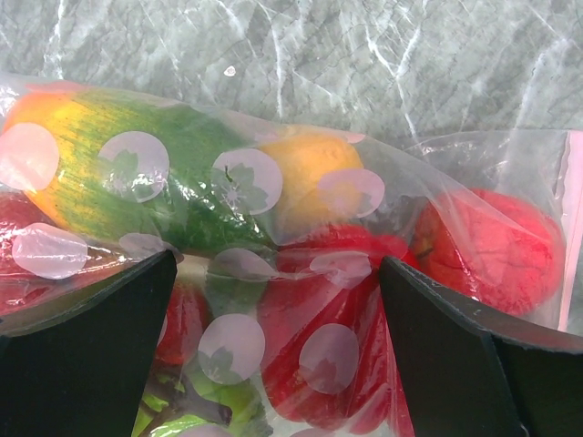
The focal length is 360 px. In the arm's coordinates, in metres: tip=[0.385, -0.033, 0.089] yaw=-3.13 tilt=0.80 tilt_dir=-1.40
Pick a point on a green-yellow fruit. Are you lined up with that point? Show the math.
Green-yellow fruit: at (137, 173)
Where the gripper would land if lowered vertically: (276, 263)
Error right in the image: about -0.051 m
Error up in the image: about 0.037 m
Image right, in the arm's axes = (cos(yaw), sin(yaw)) = (cos(-3.13), sin(-3.13)) = (-1.000, -0.012)
Image up, in the arm's axes = (-sin(yaw), cos(yaw)) = (0.012, -1.000)
Move = error right * image right + error up * image up = -0.051 * (-1.000, -0.012) + 0.037 * (0.012, -1.000) = (0.051, -0.036) m
Goal = tip + move = (0.385, -0.033) + (0.051, -0.036) = (0.436, -0.069) m
Length of the move = sqrt(0.051^2 + (-0.036)^2) = 0.062 m
Lined up (within 0.02 m)? 0.062 >= 0.02, so no
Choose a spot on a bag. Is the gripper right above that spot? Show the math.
Bag: at (273, 196)
Where the gripper would land if lowered vertically: (276, 263)
Error right in the image: about 0.000 m
Error up in the image: about 0.028 m
Image right, in the arm's axes = (cos(yaw), sin(yaw)) = (cos(-3.13), sin(-3.13)) = (-1.000, -0.012)
Image up, in the arm's axes = (-sin(yaw), cos(yaw)) = (0.012, -1.000)
Move = error right * image right + error up * image up = 0.000 * (-1.000, -0.012) + 0.028 * (0.012, -1.000) = (0.000, -0.028) m
Goal = tip + move = (0.385, -0.033) + (0.000, -0.028) = (0.385, -0.061) m
Length of the move = sqrt(0.000^2 + (-0.028)^2) = 0.028 m
Lined up (within 0.02 m)? 0.028 >= 0.02, so no
